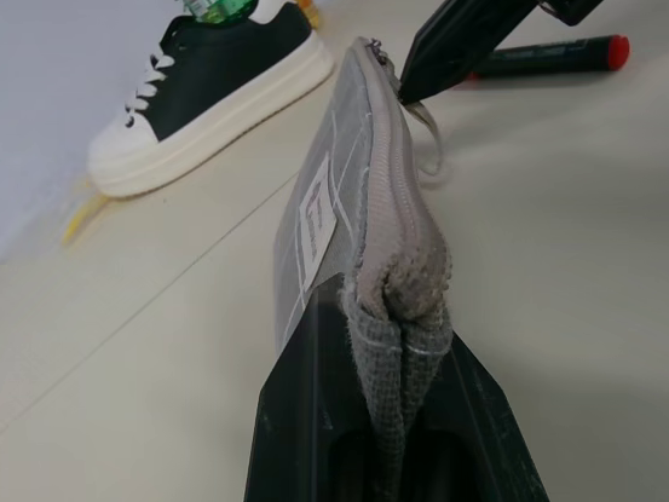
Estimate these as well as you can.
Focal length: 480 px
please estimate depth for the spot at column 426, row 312 The spot at column 426, row 312 appears at a camera distance of 64 millimetres.
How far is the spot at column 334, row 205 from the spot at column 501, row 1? Straight-line distance, the spot at column 334, row 205 to the spot at column 501, row 1: 136 millimetres.
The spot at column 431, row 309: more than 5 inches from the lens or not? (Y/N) N
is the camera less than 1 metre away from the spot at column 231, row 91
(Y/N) Y
